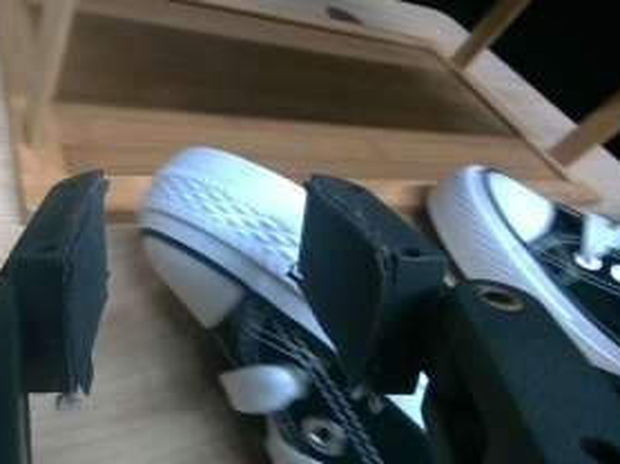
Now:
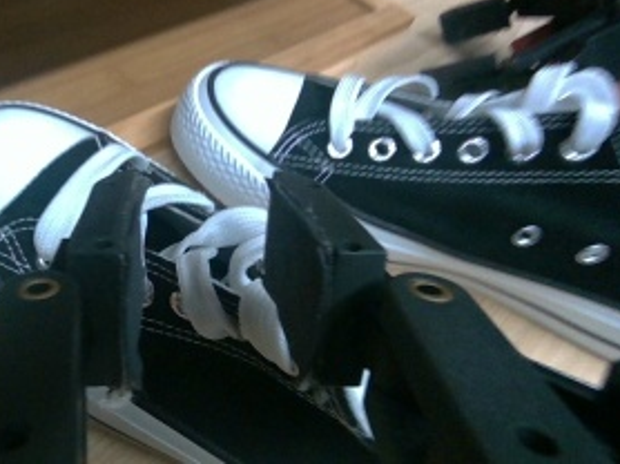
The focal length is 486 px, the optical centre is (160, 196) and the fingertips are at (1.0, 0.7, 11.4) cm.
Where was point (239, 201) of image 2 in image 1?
[485, 271]
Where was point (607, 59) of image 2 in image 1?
out of view
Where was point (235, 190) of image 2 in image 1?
[483, 261]
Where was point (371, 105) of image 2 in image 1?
[617, 240]
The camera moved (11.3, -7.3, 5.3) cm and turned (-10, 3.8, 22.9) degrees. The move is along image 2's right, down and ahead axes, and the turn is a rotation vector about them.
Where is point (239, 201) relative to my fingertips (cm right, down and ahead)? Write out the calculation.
In image 1: (485, 271)
Lens distortion: small
Without the rotation = (485, 271) rotated by (10, -3.8, -22.9) degrees = (431, 65)
Disparity in x = 431 - 239 = 192 px
Pixels from centre = 431 - 160 = 271 px
Depth = (focal length × move right - pixels from centre × move ahead) / disparity = (486 × 11.3 - 271 × 5.3) / 192 = (5491.8 - 1436.3) / 192 = 4055.5 / 192 = 21.1 cm
Right of the camera = (x - centre x) × depth / focal length = (239 - 160) × 21.1 / 486 = 3.4 cm
Down from the camera = (y - centre y) × depth / focal length = (201 - 196) × 21.1 / 486 = 0.2 cm
Offset = (right, down, depth) - fingertips = (3.4, 0.2, 21.1) - (1.0, 0.7, 11.4) = (2.4, -0.5, 9.7) cm
Would the fingertips close on that exact spot? no
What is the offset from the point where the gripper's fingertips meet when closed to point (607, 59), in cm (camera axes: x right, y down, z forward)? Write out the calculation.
In image 1: out of view, so can't triangulate
Estimated depth ≈ 23.8 cm
Right of the camera ≈ 22.1 cm
Down from the camera ≈ -6.8 cm
Offset = (right, down, depth) - fingertips = (22.1, -6.8, 23.8) - (1.0, 0.7, 11.4) = (21.1, -7.5, 12.4) cm
Would the fingertips close on that exact spot? no
